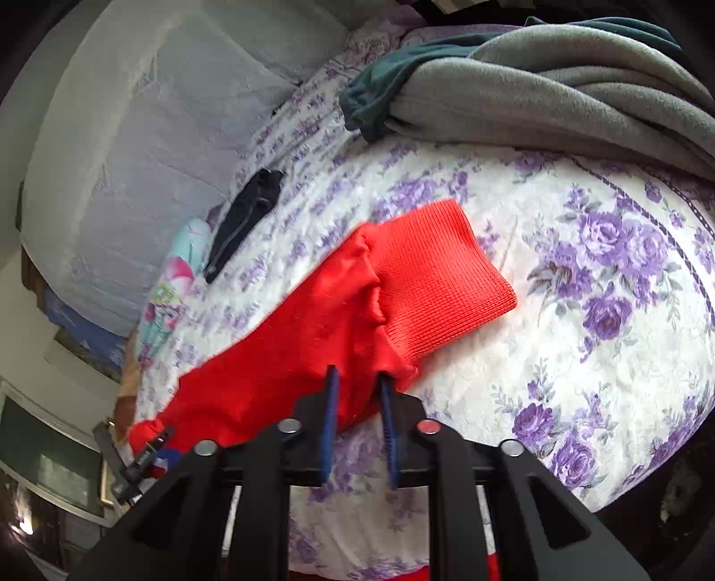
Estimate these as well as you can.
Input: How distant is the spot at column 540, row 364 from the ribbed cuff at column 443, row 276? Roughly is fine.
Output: roughly 0.05 m
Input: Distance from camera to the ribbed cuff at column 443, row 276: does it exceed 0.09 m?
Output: yes
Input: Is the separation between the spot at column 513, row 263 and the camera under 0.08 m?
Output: no
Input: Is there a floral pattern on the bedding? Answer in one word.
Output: Yes
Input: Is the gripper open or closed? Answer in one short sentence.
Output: The gripper is open, with a gap between its two fingers.
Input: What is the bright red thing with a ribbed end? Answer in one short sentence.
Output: It is a piece of clothing.
